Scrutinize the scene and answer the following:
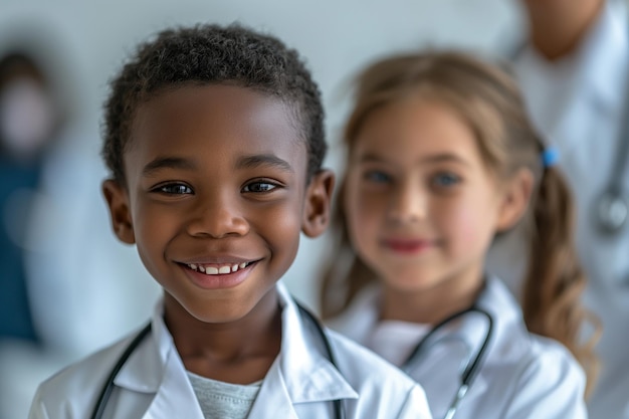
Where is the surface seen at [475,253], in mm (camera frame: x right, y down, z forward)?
(232, 64, 1258)

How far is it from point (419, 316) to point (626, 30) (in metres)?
0.70

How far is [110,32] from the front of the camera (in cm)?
285

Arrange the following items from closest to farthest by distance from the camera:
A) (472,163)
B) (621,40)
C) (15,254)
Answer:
(472,163) < (621,40) < (15,254)

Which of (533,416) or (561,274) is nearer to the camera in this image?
(533,416)

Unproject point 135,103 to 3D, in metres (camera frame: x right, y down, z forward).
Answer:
(-0.17, -0.10, 0.82)

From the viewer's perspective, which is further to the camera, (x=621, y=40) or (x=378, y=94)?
(x=621, y=40)

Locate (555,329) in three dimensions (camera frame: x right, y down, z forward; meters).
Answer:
(0.38, 0.19, 1.38)

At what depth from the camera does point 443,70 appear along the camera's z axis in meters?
1.32

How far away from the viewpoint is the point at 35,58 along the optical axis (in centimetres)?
282

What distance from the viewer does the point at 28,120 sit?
2.78 m

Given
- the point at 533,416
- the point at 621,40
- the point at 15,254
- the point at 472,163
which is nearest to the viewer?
the point at 533,416

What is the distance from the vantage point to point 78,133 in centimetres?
291

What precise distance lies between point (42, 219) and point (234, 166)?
6.83 ft

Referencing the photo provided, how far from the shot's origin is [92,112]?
2.94 meters

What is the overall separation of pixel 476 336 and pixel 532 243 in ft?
1.07

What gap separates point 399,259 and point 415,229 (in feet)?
0.16

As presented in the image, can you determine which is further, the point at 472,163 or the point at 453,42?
the point at 453,42

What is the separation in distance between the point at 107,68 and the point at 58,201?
1.56 ft

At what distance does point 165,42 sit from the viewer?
0.83 m

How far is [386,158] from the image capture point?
4.03 feet

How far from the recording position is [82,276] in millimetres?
2836

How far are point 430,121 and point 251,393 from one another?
1.79 feet
